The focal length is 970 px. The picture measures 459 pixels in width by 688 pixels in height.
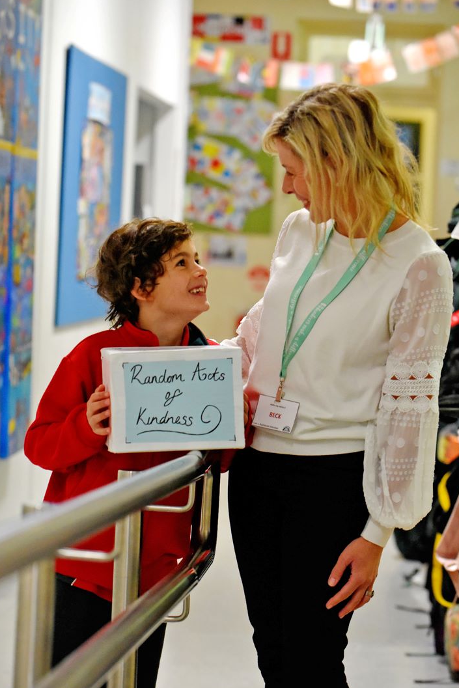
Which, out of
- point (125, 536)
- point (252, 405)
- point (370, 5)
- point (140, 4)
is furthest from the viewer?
point (370, 5)

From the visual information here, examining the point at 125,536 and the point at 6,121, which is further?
the point at 6,121

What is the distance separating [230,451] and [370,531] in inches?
11.2

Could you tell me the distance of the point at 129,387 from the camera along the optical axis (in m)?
1.51

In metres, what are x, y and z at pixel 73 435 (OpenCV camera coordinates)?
(-0.25, 0.15, 1.55)

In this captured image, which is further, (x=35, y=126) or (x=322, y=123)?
(x=35, y=126)

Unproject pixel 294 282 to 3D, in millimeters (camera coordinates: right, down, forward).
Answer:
(113, -106, 1689)

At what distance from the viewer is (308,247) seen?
5.70 feet

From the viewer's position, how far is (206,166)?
27.5 feet

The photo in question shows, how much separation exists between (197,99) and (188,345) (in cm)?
689

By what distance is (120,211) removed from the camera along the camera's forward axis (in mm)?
5476

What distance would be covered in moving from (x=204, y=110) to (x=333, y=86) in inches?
271

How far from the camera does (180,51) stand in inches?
280

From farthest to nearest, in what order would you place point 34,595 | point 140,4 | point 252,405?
point 140,4
point 252,405
point 34,595

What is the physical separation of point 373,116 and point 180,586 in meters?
0.81

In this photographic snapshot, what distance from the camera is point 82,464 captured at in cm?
164

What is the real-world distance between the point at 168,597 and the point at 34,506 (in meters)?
2.77

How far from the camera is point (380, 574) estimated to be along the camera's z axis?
454cm

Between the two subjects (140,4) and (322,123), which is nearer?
(322,123)

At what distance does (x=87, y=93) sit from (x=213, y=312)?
12.9ft

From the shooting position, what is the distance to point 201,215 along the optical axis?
8398 millimetres

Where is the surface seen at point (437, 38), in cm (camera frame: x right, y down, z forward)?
(160, -235, 751)

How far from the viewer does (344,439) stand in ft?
5.29
